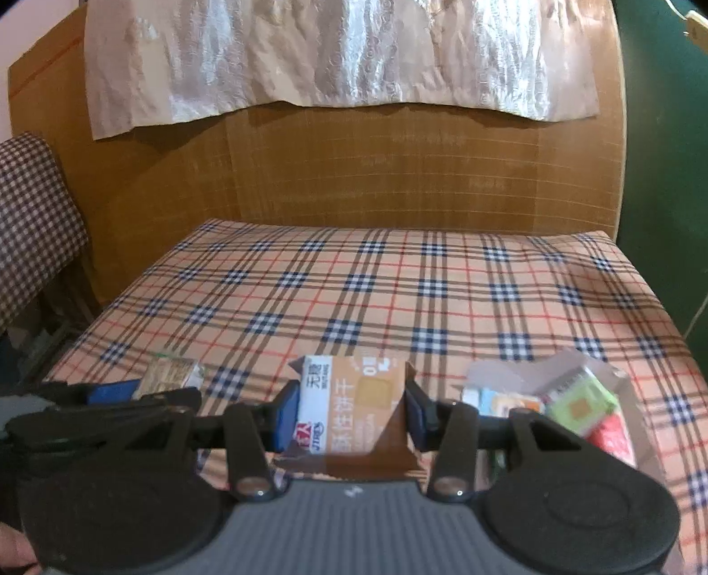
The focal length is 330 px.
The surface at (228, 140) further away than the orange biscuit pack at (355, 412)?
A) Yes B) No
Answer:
A) Yes
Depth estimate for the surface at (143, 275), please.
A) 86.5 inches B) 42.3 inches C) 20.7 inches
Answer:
C) 20.7 inches
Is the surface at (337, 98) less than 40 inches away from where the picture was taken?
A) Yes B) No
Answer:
A) Yes
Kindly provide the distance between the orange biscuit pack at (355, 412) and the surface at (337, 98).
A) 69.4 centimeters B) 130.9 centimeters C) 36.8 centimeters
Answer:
A) 69.4 centimeters
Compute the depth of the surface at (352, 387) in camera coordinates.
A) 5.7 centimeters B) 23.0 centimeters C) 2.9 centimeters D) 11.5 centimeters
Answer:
D) 11.5 centimeters
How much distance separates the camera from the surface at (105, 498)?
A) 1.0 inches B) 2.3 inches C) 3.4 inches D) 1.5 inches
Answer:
D) 1.5 inches
